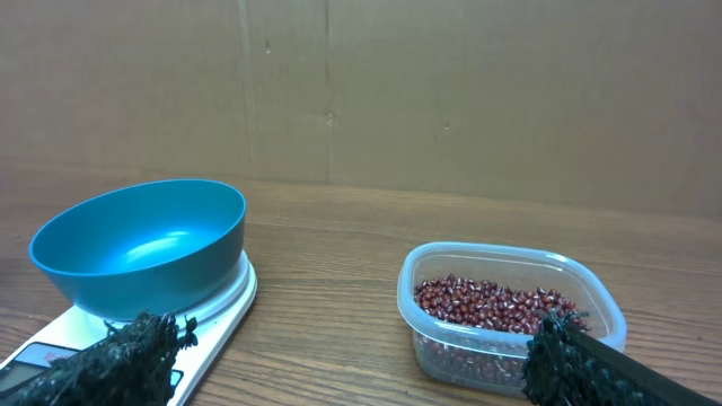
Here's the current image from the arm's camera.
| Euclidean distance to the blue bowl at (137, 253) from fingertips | 0.36m |
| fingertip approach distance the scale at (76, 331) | 0.16m |
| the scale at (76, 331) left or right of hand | left |
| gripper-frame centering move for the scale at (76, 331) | 0.24m left, then 0.16m down |
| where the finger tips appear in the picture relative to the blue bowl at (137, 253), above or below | below |
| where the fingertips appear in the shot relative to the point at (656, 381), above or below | above |
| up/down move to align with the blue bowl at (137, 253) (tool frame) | 0.13m down |
